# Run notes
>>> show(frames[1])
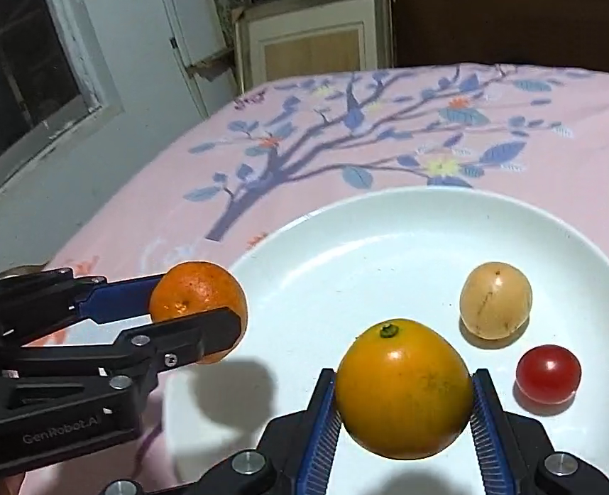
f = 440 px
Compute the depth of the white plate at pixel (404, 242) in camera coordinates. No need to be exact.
12 in
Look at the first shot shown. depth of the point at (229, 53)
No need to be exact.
64 in
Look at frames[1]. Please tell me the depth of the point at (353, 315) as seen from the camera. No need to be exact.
11 in
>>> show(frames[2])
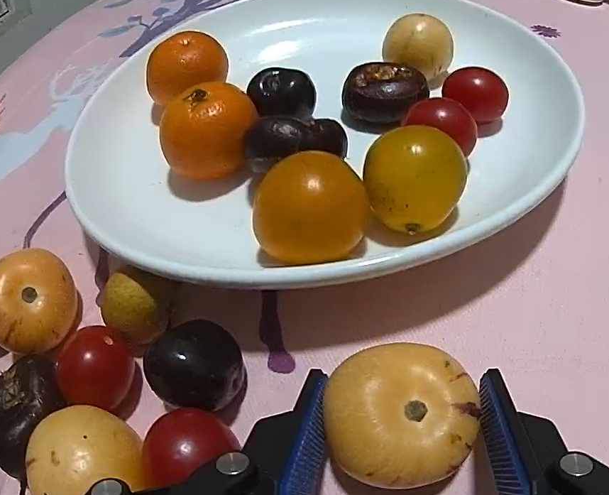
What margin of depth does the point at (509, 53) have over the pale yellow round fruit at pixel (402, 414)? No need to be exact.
5 in
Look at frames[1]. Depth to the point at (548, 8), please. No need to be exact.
37 in
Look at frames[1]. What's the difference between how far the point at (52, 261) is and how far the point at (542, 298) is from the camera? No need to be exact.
10 in
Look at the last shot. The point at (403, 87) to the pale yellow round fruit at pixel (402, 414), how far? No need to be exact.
6 in
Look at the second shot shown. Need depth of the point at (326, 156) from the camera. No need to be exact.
5 in
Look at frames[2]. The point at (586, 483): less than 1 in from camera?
nope
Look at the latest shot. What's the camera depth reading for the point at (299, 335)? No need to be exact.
6 in
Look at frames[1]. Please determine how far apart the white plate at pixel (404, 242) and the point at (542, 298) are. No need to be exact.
4 in
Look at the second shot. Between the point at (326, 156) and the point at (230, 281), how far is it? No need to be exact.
2 in
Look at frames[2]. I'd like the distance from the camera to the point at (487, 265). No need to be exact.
6 in
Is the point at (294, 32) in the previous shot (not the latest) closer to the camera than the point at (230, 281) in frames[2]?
nope
